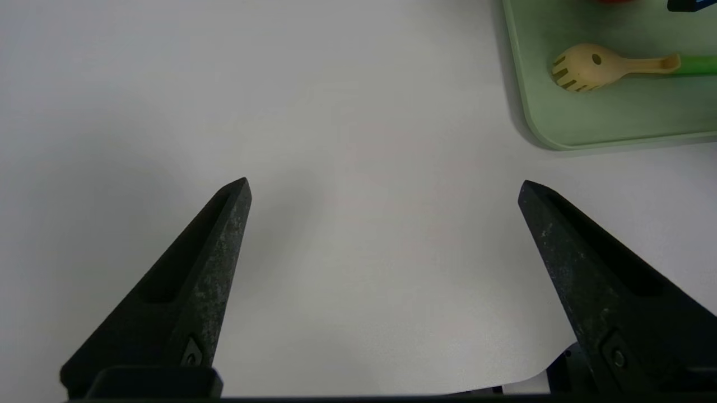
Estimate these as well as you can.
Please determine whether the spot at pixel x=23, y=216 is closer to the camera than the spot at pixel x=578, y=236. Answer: no
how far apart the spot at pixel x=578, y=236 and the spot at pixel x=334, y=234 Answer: 19.0 cm
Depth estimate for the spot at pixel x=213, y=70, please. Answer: 28.4 cm
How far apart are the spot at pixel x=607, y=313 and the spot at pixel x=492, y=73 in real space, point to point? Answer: 25.9 cm
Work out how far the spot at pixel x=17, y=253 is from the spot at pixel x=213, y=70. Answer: 19.2 cm
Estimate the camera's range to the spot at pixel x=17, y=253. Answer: 25.4 cm
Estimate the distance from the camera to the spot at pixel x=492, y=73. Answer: 29.7 cm
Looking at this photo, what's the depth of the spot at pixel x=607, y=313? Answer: 8.1 cm
